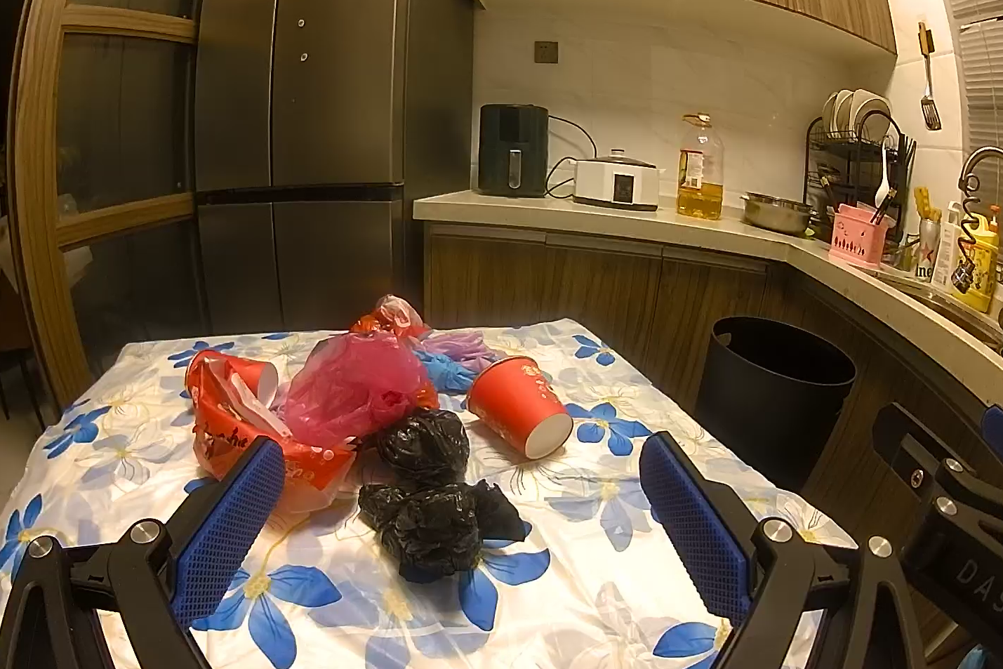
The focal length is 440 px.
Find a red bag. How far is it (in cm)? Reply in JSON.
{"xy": [225, 386], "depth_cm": 31.9}
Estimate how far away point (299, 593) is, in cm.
22.3
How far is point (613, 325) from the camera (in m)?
1.062
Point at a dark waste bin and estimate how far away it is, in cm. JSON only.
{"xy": [775, 386], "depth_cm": 38.1}
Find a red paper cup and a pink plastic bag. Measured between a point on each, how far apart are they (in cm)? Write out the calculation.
Red paper cup: at (510, 395), depth: about 37.7 cm
Pink plastic bag: at (358, 382), depth: about 32.1 cm
Gap in the image plane: about 12.3 cm
Depth gap = 37.7 - 32.1 = 5.6 cm
Straight-line distance = sqrt(gap in the image plane^2 + depth gap^2) = sqrt(12.3^2 + 5.6^2) = 13.5 cm
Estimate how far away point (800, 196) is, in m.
1.224
